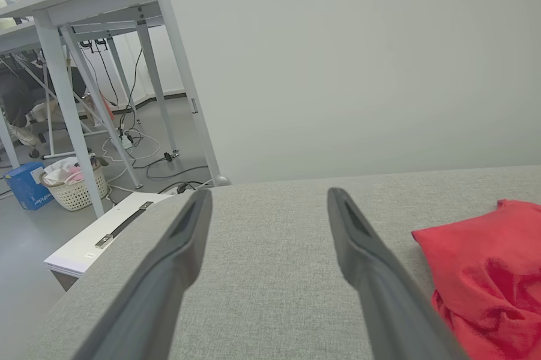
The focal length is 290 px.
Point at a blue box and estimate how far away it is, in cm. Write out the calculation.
Position in the image: (24, 177)
Opposite edges: (20, 166), (41, 205)
Span in pixels = √((41 - 20)² + (205 - 166)²) = 44 px
Physical span ≈ 21.1 cm
Distance = focal length × physical span / span in pixels = 290 × 21.1 / 44 = 139.1 cm
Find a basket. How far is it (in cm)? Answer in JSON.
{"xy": [69, 193], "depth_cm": 126.8}
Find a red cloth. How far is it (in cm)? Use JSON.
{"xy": [536, 265], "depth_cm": 19.2}
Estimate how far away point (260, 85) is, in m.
0.63
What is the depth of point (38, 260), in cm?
105.3
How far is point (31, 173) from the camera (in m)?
1.37
